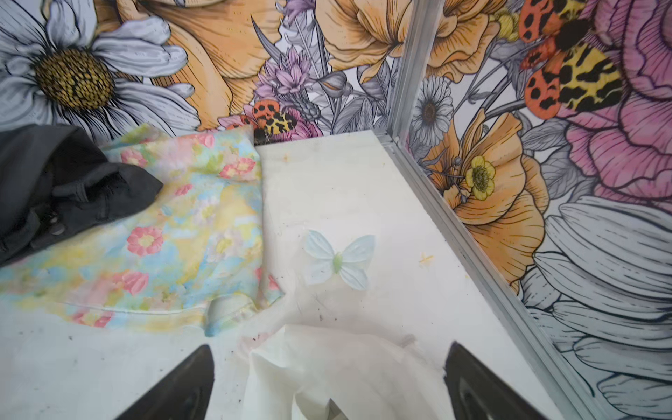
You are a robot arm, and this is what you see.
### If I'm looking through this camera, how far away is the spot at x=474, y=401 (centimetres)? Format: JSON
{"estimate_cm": 7.5}

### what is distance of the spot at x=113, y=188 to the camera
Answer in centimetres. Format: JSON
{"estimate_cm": 37.1}

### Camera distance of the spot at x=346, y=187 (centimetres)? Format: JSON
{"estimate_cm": 41.3}

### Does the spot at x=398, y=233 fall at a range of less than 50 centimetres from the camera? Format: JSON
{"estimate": true}

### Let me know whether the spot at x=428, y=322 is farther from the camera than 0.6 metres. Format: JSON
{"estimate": false}

